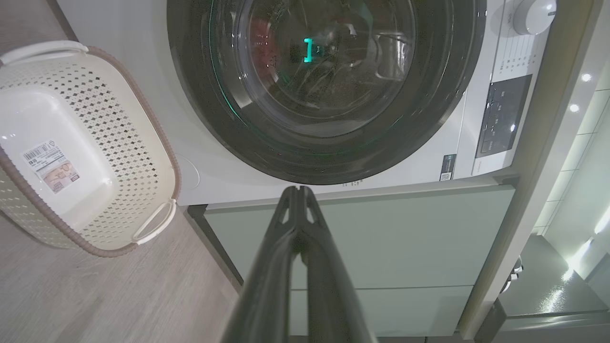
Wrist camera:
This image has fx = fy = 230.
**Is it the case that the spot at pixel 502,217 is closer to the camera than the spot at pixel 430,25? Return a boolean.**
false

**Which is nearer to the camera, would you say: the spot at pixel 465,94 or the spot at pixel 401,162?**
the spot at pixel 465,94

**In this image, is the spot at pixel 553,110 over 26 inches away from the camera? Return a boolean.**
false

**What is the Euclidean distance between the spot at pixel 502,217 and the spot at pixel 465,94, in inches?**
14 inches

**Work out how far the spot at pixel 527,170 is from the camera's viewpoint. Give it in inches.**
19 inches

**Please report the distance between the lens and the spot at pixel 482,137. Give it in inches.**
18 inches

